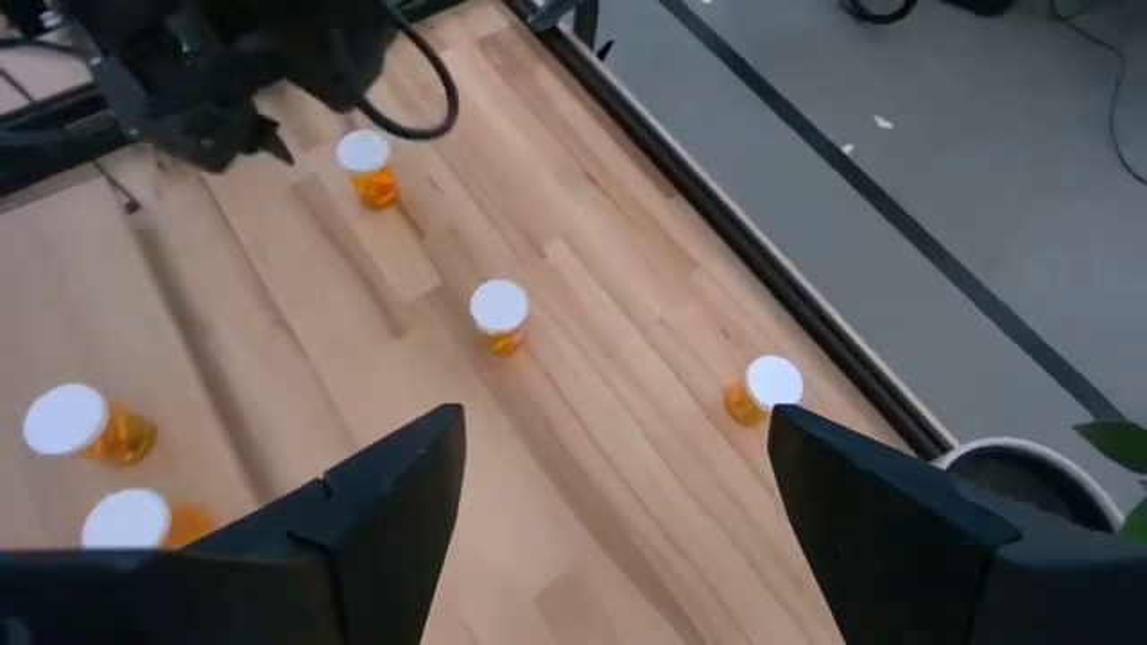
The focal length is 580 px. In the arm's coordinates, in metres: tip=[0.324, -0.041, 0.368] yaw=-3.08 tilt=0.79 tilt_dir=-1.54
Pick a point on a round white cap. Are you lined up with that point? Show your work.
Round white cap: pixel (499, 303)
Going straight down, the gripper lands at: (567, 553)
Error right in the picture ≈ -0.058 m
Error up in the picture ≈ 0.182 m
Picture right, in the arm's axes = (cos(yaw), sin(yaw)) = (cos(-3.08), sin(-3.08)) = (-0.998, -0.062)
Picture up, in the arm's axes = (-sin(yaw), cos(yaw)) = (0.062, -0.998)
Move = error right · picture right + error up · picture up = -0.058 · (-0.998, -0.062) + 0.182 · (0.062, -0.998) = (0.069, -0.178) m
Target = tip + move = (0.324, -0.041) + (0.069, -0.178) = (0.393, -0.219) m
Distance to move = √(0.069² + (-0.178)²) = 0.191 m
Lined up (within 0.02 m)? 0.191 ≥ 0.02, so no
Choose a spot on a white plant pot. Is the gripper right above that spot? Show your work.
White plant pot: pixel (1026, 447)
Going straight down, the gripper lands at: (567, 553)
Error right in the picture ≈ 0.294 m
Error up in the picture ≈ 0.058 m
Picture right, in the arm's axes = (cos(yaw), sin(yaw)) = (cos(-3.08), sin(-3.08)) = (-0.998, -0.062)
Picture up, in the arm's axes = (-sin(yaw), cos(yaw)) = (0.062, -0.998)
Move = error right · picture right + error up · picture up = 0.294 · (-0.998, -0.062) + 0.058 · (0.062, -0.998) = (-0.290, -0.076) m
Target = tip + move = (0.324, -0.041) + (-0.290, -0.076) = (0.034, -0.117) m
Distance to move = √((-0.290)² + (-0.076)²) = 0.300 m
Lined up (within 0.02 m)? 0.300 ≥ 0.02, so no
